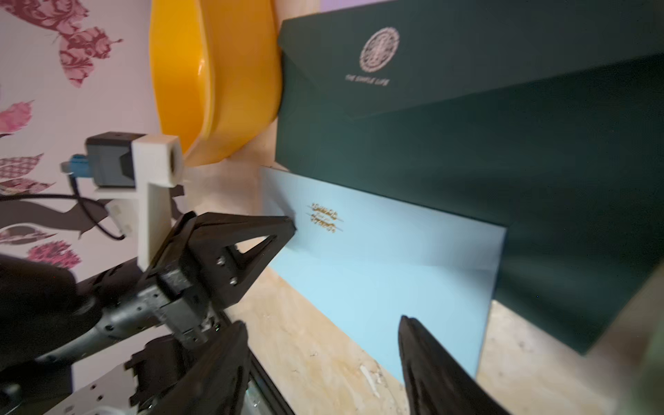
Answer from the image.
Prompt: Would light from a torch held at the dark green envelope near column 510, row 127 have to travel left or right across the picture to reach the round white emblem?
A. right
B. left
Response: B.

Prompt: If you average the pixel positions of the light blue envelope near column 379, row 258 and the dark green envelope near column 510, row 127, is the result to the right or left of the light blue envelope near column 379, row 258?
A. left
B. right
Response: B.

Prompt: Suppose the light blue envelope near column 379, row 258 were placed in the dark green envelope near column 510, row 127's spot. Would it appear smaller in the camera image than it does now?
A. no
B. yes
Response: A.

